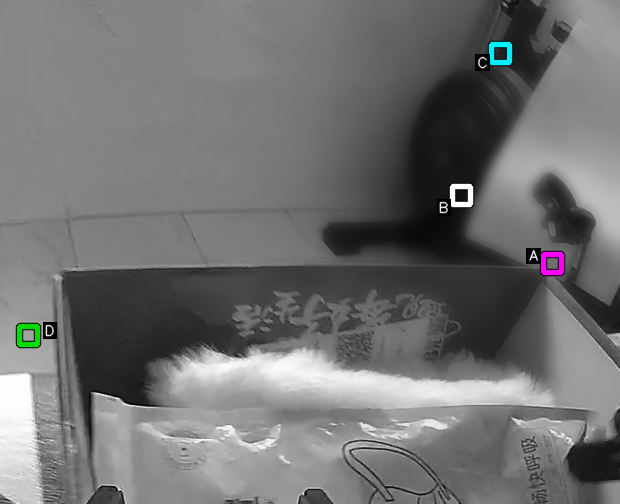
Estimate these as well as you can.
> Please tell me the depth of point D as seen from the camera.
Roughly 1.20 m from the viewpoint.
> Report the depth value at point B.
1.54 m.
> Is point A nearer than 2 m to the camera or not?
Yes.
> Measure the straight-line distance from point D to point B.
Estimated: 1.06 m.
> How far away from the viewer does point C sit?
1.41 m from the camera.
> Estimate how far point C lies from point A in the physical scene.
~0.54 m
